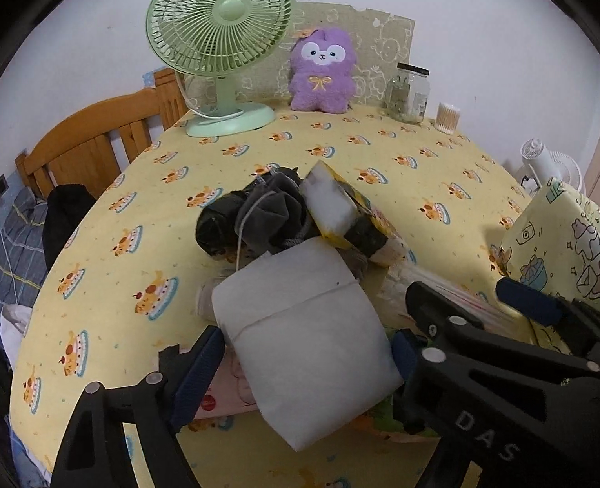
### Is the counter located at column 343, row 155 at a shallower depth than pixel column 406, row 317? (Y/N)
N

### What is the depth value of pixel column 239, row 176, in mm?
It's about 255 mm away.

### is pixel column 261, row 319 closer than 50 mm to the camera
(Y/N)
N

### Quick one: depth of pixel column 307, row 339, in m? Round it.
The depth is 0.09 m.

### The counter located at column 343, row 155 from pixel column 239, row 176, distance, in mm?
approx 136 mm

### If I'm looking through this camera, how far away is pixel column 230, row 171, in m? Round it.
Looks like 0.26 m.

